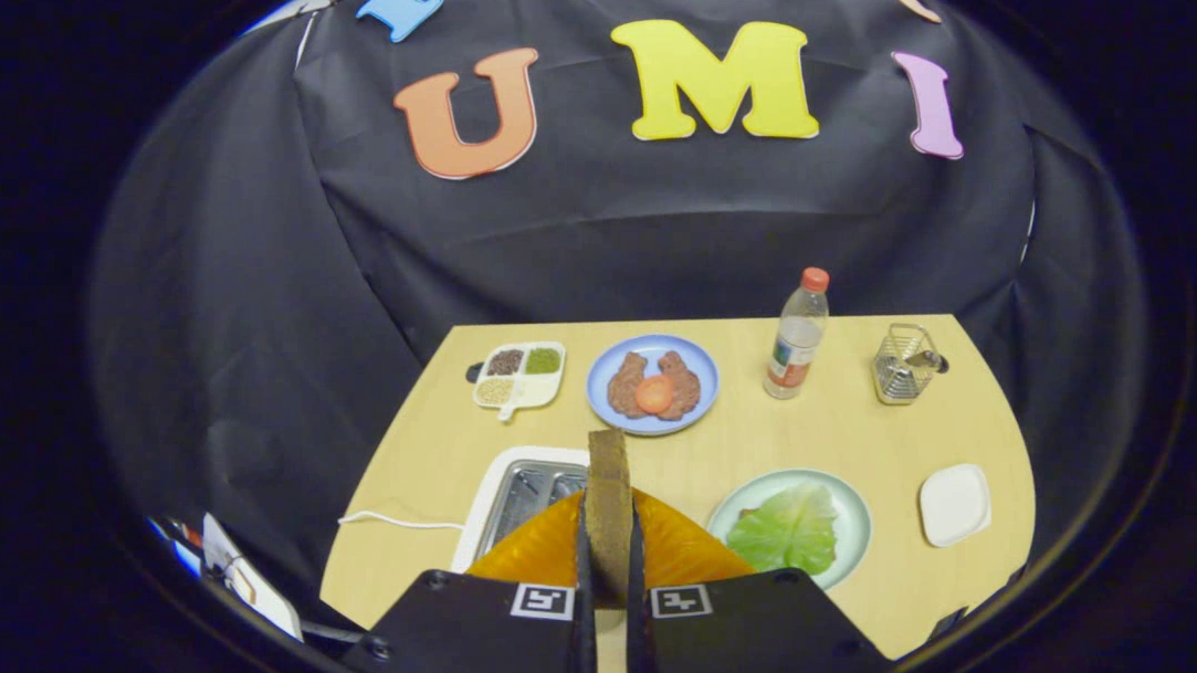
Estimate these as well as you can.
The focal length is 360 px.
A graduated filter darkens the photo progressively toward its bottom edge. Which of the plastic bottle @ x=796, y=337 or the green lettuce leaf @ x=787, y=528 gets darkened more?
The green lettuce leaf
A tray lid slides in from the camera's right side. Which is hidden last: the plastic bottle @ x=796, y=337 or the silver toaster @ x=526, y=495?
The silver toaster
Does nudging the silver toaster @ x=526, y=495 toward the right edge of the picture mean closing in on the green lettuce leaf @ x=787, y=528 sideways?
Yes
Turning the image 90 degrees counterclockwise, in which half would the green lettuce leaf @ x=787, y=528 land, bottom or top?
Top
